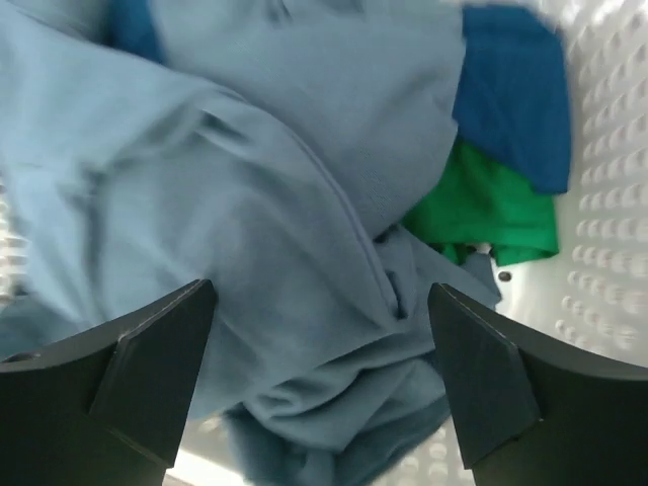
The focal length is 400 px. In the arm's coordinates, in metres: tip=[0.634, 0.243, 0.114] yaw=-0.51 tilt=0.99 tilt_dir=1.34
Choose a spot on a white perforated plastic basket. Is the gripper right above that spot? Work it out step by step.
White perforated plastic basket: pixel (583, 296)
Spot straight below the gripper: (318, 290)
Offset right in the picture ~ 0.101 m
Offset up in the picture ~ -0.003 m
Picture right, in the arm's axes = (cos(yaw), sin(yaw)) = (cos(-0.51), sin(-0.51)) = (0.873, -0.488)
Picture up, in the arm's axes = (-sin(yaw), cos(yaw)) = (0.488, 0.873)
Move = offset right * picture right + offset up * picture up = 0.101 * (0.873, -0.488) + (-0.003) * (0.488, 0.873) = (0.087, -0.052) m
Target = tip + move = (0.634, 0.243) + (0.087, -0.052) = (0.721, 0.191) m
Distance to move = sqrt(0.087**2 + (-0.052)**2) = 0.101 m
Lined up (within 0.02 m)? 0.101 >= 0.02, so no
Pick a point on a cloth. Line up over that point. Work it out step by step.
Cloth: pixel (511, 106)
Spot straight below the gripper: (318, 290)
Offset right in the picture ~ 0.071 m
Offset up in the picture ~ 0.082 m
Picture right, in the arm's axes = (cos(yaw), sin(yaw)) = (cos(-0.51), sin(-0.51)) = (0.873, -0.488)
Picture up, in the arm's axes = (-sin(yaw), cos(yaw)) = (0.488, 0.873)
Move = offset right * picture right + offset up * picture up = 0.071 * (0.873, -0.488) + 0.082 * (0.488, 0.873) = (0.102, 0.037) m
Target = tip + move = (0.634, 0.243) + (0.102, 0.037) = (0.736, 0.280) m
Distance to move = sqrt(0.102**2 + 0.037**2) = 0.109 m
Lined up before moving (within 0.02 m)? 0.109 >= 0.02, so no
